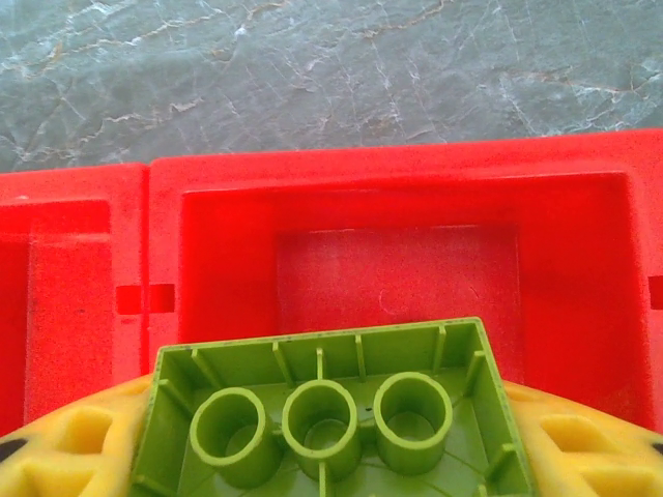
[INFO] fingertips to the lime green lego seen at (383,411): 2.1 centimeters.
